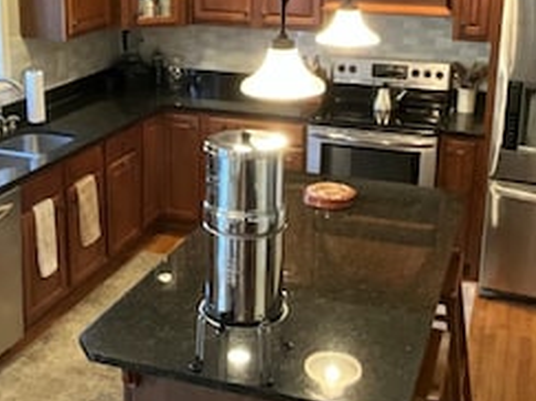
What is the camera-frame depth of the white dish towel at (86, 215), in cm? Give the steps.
Edges: (84, 175), (92, 245)
Real size across the view ≈ 37.2 cm
Apparent size = √((92 - 84)² + (245 - 175)²) = 70 px
Focal length ≈ 830 px
Depth = focal length × real size / apparent size = 830 × 37.2 / 70 = 441.1 cm
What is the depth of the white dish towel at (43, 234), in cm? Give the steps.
Edges: (43, 200), (48, 278)
Real size across the view ≈ 37.9 cm
Apparent size = √((48 - 43)² + (278 - 200)²) = 78 px
Depth = focal length × real size / apparent size = 830 × 37.9 / 78 = 403.3 cm
